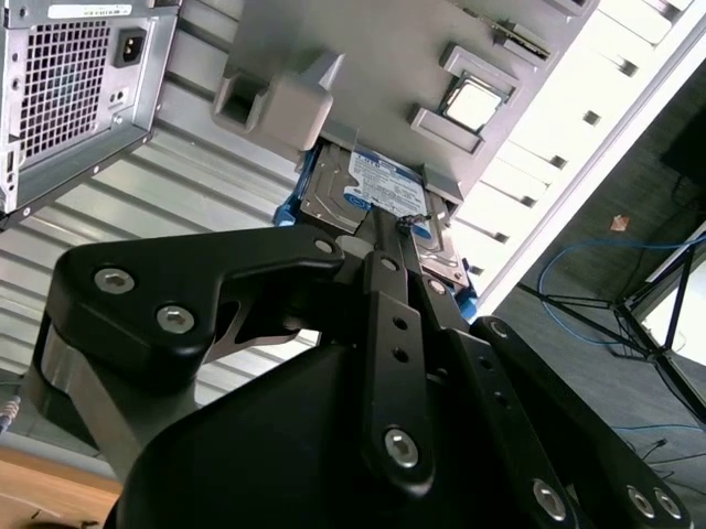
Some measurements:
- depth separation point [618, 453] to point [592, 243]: 120.7cm
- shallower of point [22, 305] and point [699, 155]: point [22, 305]
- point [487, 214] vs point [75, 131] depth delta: 10.8cm
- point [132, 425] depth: 6.5cm
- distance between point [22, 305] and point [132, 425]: 50.9cm
